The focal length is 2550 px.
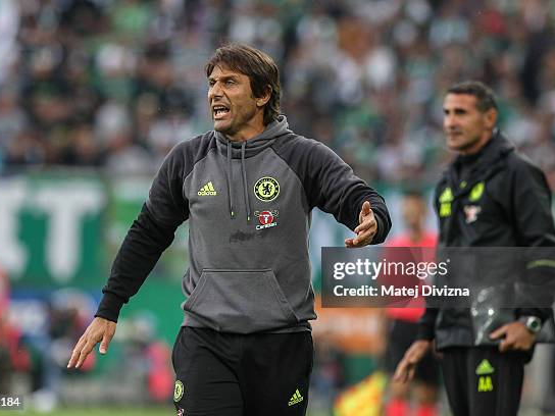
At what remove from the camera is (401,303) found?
41.2 ft

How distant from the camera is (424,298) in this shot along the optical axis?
12777 millimetres

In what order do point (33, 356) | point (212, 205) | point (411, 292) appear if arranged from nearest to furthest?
point (212, 205) → point (411, 292) → point (33, 356)

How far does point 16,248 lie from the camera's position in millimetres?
27674

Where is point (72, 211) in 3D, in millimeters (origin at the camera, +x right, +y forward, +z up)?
(-2240, 27958, -39)

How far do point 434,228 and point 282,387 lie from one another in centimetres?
1592

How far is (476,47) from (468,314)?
25.6 meters

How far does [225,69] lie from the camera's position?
10632 millimetres

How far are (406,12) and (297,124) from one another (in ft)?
21.8

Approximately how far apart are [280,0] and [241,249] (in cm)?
2951

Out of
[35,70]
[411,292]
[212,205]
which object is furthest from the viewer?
[35,70]

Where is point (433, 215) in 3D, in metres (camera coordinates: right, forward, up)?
(1.62, 26.54, -0.08)

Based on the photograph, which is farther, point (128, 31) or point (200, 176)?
point (128, 31)

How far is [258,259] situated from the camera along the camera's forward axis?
10390mm

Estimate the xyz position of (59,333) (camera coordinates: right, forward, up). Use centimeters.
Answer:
(-236, 2761, -136)

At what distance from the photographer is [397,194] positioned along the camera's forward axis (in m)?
27.6

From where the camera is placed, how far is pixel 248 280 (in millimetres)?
10375

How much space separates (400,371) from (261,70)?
11.8ft

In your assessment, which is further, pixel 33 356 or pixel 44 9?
pixel 44 9

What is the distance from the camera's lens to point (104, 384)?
27.7 m

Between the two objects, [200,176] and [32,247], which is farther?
[32,247]

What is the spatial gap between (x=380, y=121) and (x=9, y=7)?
5.51 m

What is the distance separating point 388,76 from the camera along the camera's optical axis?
3720 centimetres
